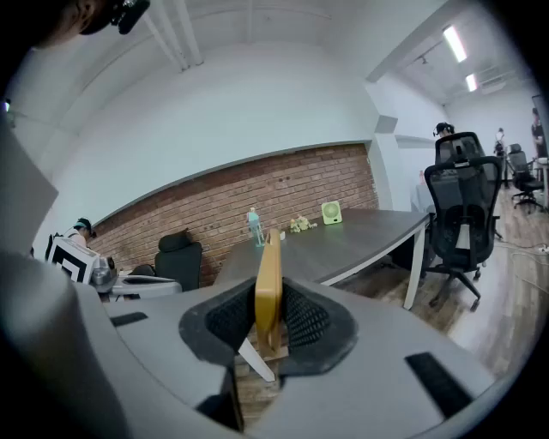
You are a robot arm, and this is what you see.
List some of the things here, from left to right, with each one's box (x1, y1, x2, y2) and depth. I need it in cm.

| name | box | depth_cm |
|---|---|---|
| black office chair | [154, 230, 202, 292] | 90.4 |
| light blue bottle | [247, 207, 264, 247] | 86.8 |
| green square fan | [322, 201, 342, 225] | 93.2 |

